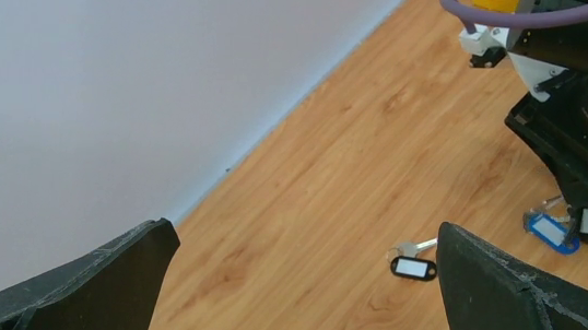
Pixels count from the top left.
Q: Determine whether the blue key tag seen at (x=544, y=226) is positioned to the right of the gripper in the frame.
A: Yes.
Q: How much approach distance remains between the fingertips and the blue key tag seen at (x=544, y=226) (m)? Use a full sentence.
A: The fingertips would draw even with the blue key tag seen at (x=544, y=226) after a forward move of 0.156 metres.
